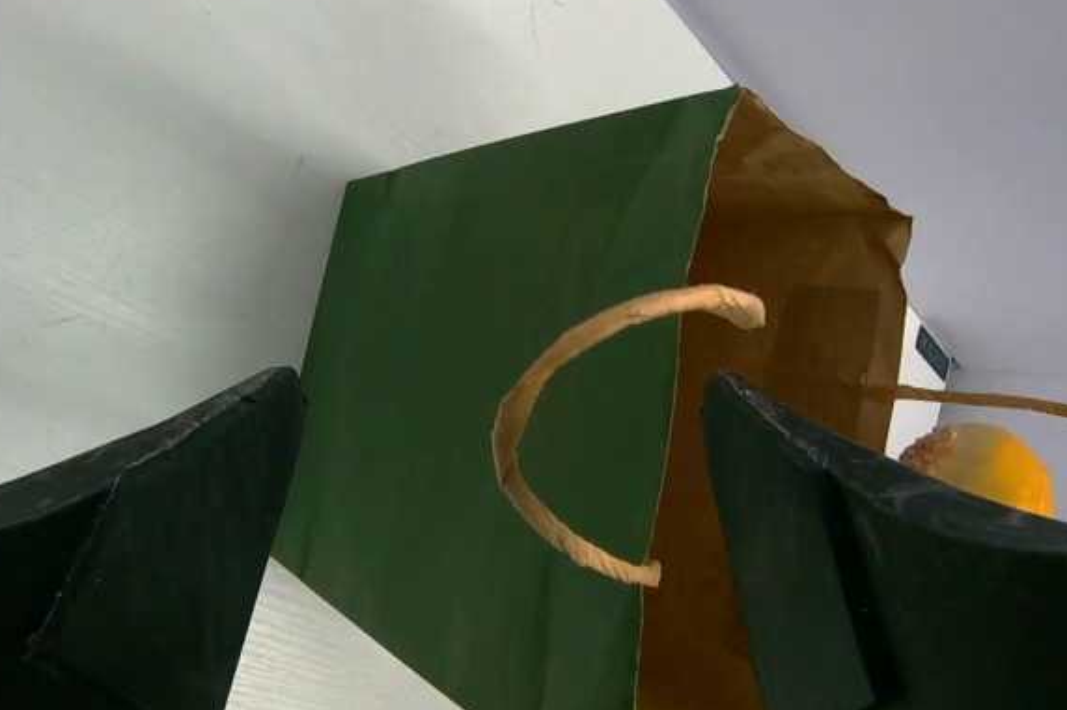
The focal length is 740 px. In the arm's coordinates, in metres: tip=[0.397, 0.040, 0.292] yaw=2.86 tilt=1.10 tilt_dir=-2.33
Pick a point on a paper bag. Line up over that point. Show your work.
Paper bag: at (471, 256)
Where the gripper would land: (148, 351)
Error right in the picture ~ 0.078 m
Error up in the picture ~ 0.040 m
Picture right, in the arm's axes = (cos(yaw), sin(yaw)) = (cos(2.86), sin(2.86)) = (-0.961, 0.278)
Picture up, in the arm's axes = (-sin(yaw), cos(yaw)) = (-0.278, -0.961)
Move = error right * picture right + error up * picture up = 0.078 * (-0.961, 0.278) + 0.040 * (-0.278, -0.961) = (-0.086, -0.017) m
Target = tip + move = (0.397, 0.040) + (-0.086, -0.017) = (0.311, 0.023) m
Length of the move = sqrt((-0.086)**2 + (-0.017)**2) = 0.088 m
Already lined up (within 0.02 m)? 0.088 >= 0.02, so no
